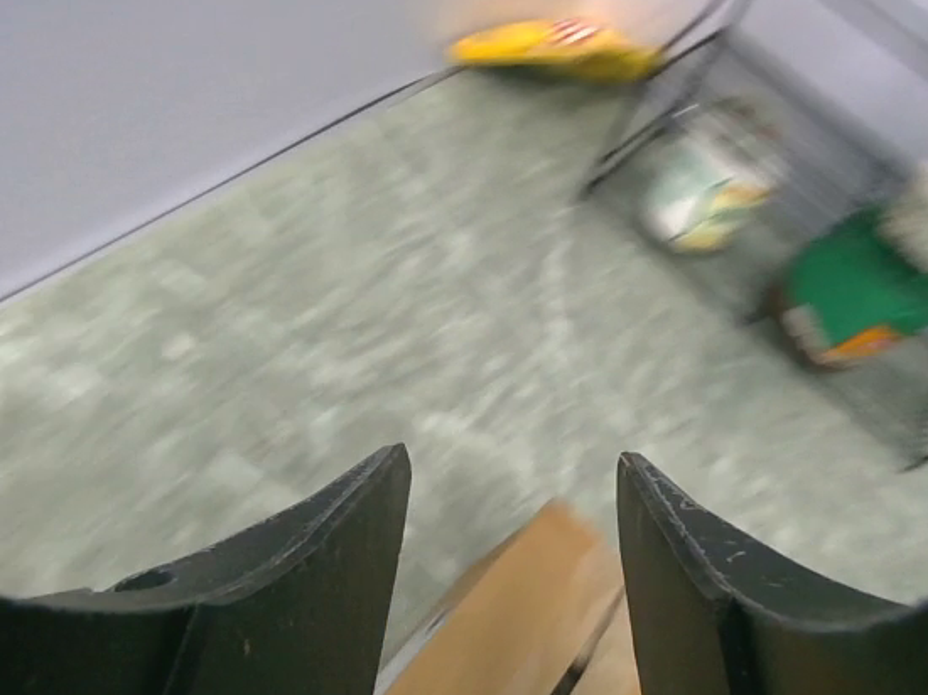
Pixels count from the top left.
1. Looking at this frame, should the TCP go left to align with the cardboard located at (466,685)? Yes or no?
Yes
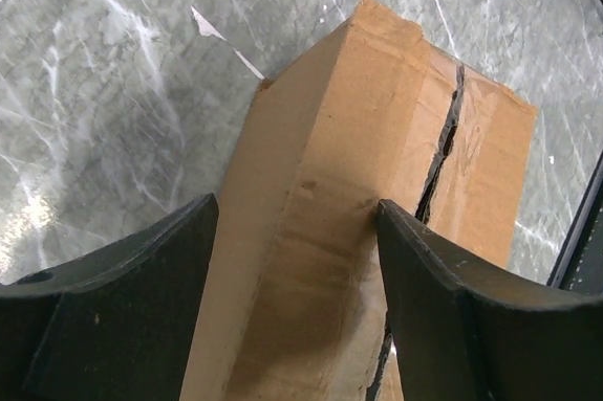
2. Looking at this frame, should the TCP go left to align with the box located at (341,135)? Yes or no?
No
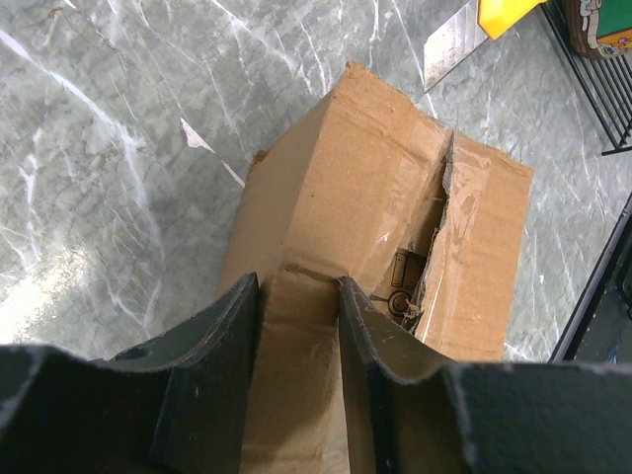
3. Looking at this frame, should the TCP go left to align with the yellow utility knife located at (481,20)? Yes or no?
No
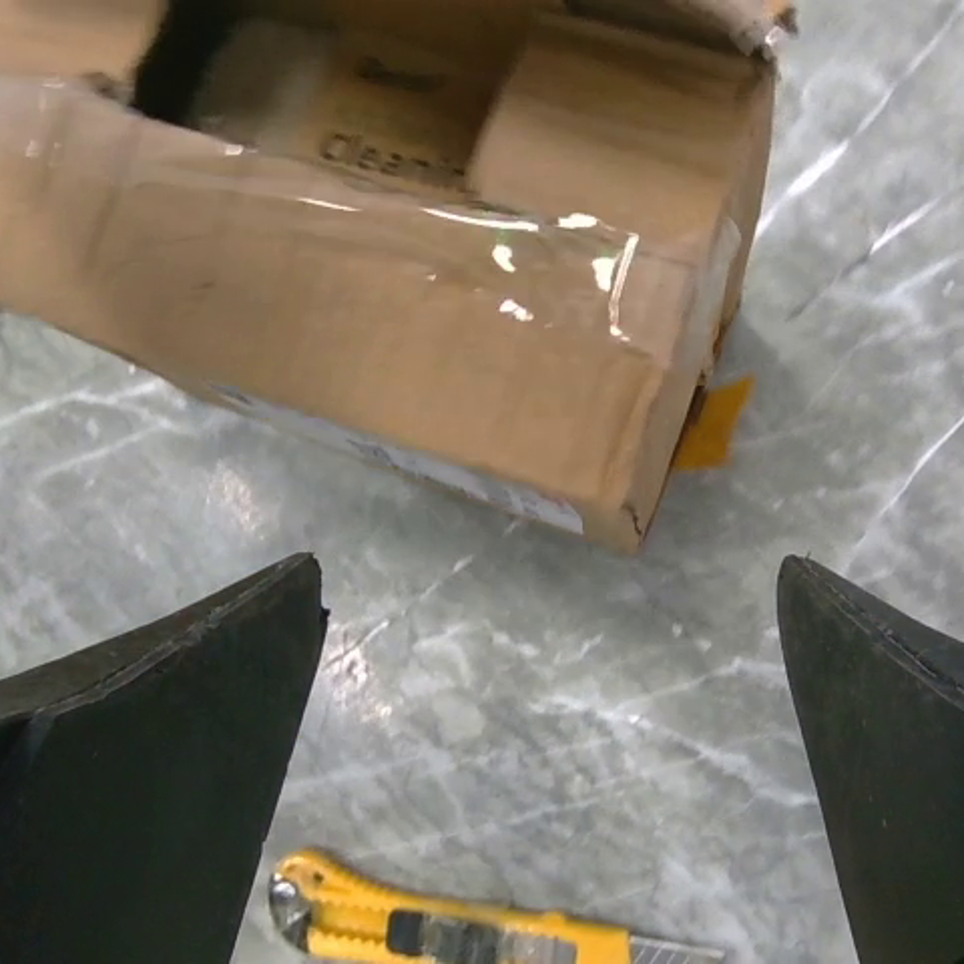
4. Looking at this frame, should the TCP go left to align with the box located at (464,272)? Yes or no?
Yes
